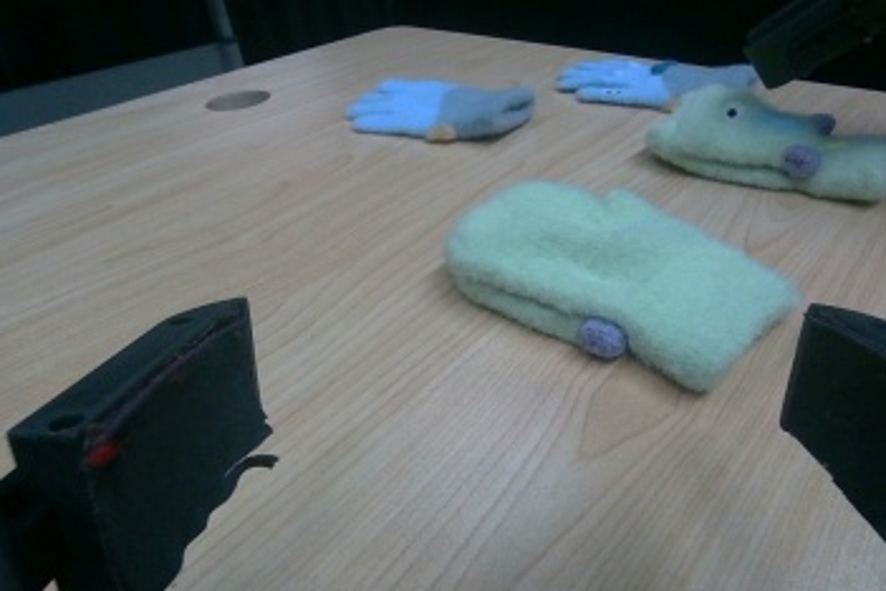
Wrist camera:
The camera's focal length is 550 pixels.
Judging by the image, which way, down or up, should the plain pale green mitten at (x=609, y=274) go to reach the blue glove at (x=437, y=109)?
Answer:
Up.
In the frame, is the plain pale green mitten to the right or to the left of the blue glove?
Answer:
Right.
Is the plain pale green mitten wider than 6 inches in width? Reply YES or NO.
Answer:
NO.
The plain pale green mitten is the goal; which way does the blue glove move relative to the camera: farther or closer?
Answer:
Closer.
